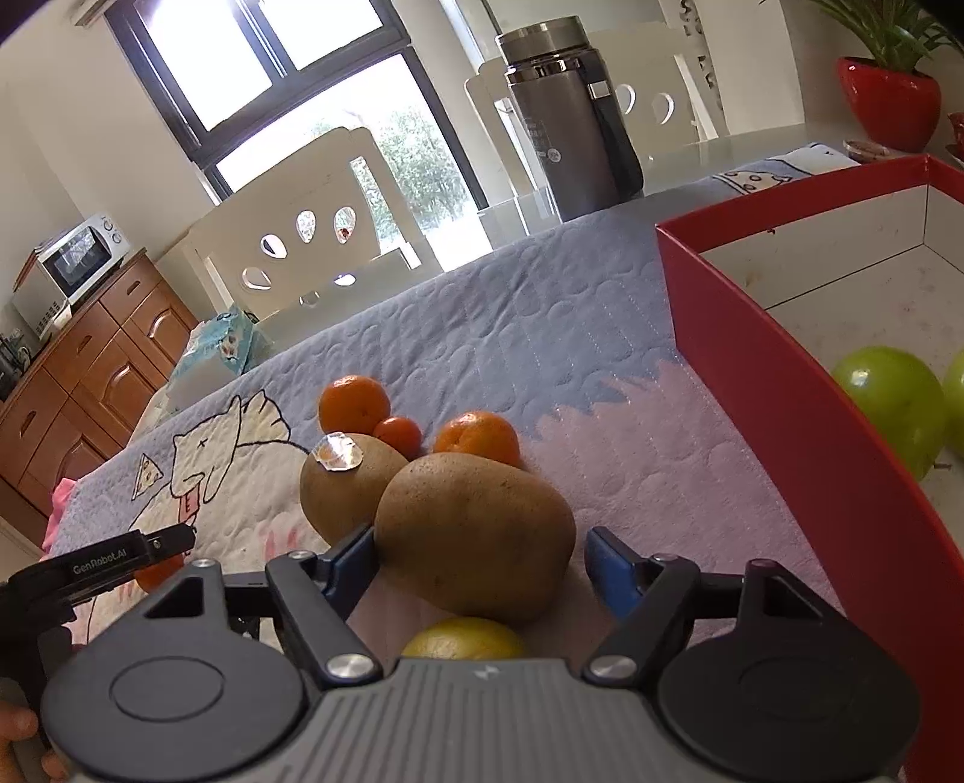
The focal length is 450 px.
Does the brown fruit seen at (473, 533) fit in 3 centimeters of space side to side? nope
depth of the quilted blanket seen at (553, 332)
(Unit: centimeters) 24.5
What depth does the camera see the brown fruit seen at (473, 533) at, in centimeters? 12.9
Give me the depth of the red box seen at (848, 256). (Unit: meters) 0.174
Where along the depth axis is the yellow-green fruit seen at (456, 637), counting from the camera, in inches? 4.5
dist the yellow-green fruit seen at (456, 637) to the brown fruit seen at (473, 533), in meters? 0.031
